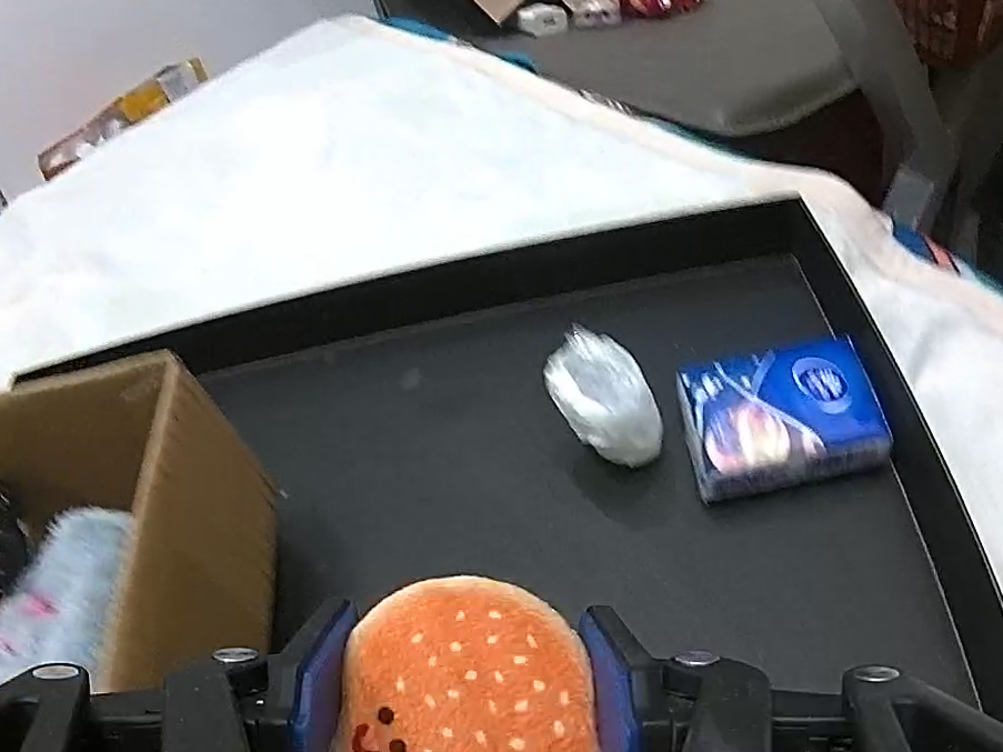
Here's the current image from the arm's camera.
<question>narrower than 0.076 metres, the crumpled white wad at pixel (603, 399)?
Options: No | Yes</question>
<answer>Yes</answer>
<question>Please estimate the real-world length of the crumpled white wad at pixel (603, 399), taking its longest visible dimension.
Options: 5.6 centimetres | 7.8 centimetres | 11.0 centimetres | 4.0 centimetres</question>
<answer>5.6 centimetres</answer>
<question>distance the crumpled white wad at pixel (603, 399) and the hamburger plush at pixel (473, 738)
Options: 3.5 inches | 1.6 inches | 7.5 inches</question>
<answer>7.5 inches</answer>
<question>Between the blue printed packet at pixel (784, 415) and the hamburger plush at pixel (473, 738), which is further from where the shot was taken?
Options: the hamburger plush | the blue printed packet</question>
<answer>the blue printed packet</answer>
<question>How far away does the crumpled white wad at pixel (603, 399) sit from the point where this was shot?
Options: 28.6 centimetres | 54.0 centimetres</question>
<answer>28.6 centimetres</answer>
